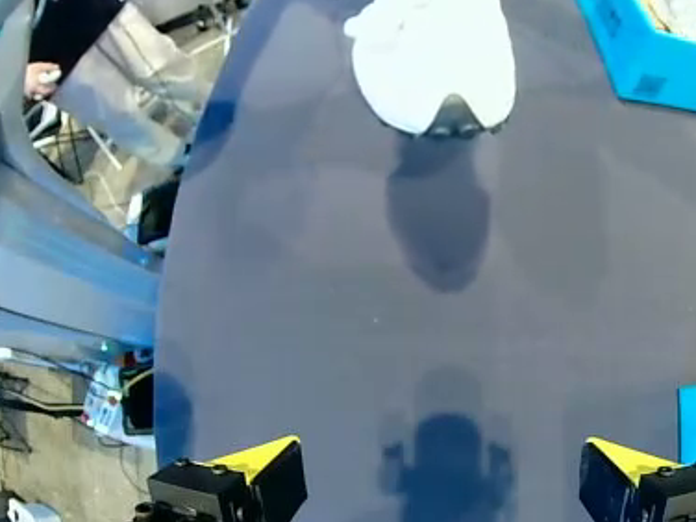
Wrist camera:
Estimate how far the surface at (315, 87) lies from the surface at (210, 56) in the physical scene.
The distance from the surface at (210, 56) to the surface at (315, 87) is 72.2 in.
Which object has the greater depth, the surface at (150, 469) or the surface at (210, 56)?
Of the surface at (150, 469) and the surface at (210, 56), the one farther from the camera is the surface at (210, 56).
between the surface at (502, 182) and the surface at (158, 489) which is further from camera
Of the surface at (502, 182) and the surface at (158, 489), the more remote from the camera is the surface at (502, 182).
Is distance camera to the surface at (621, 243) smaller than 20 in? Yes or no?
yes
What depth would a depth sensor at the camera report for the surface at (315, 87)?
Along the camera's viewing axis, the surface at (315, 87) is 21.6 in out.
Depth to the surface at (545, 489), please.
Seen from the camera, the surface at (545, 489) lies at a depth of 12.1 in.
